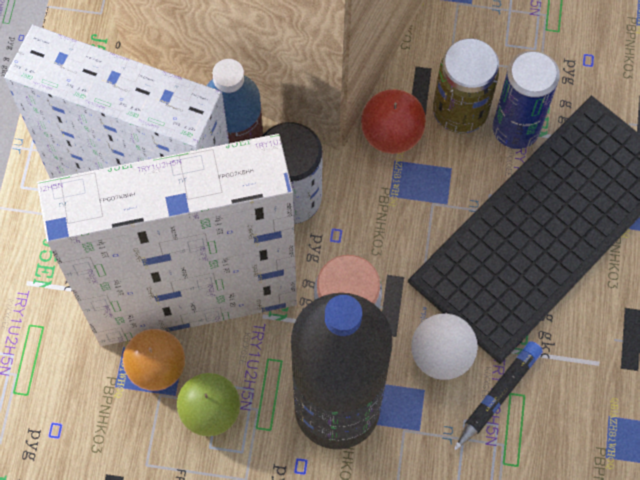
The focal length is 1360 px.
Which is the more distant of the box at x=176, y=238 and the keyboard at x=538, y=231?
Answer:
The keyboard
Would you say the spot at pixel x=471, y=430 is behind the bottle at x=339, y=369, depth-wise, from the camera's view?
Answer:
Yes
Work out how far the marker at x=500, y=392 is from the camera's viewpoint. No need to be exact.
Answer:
About 1.4 m
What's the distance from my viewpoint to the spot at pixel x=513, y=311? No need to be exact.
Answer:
About 1.4 m
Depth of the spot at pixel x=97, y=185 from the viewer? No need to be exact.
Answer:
About 1.1 m
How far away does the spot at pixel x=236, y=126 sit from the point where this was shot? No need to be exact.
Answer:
About 1.4 m
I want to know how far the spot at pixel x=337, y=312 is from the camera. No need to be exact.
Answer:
About 1.1 m
